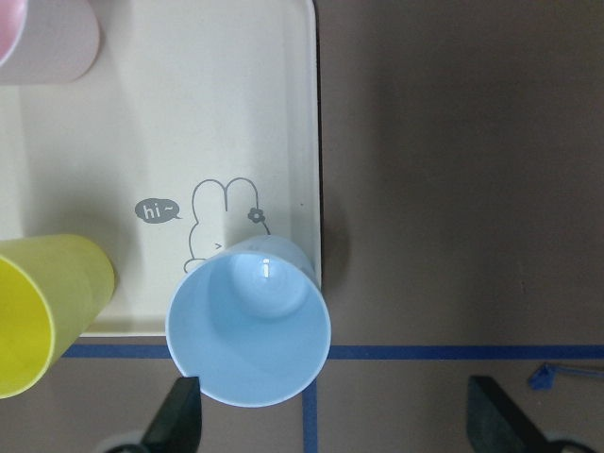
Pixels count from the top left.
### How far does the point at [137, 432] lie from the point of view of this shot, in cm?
Approx. 30.7 centimetres.

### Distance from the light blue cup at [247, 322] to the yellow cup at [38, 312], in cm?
Approx. 12.9 centimetres.

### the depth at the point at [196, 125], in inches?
Approx. 10.3 inches.

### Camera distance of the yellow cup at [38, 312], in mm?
Approx. 267 millimetres.

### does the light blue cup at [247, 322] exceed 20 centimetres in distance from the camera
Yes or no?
Yes.

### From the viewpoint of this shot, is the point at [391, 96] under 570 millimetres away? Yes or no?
Yes.

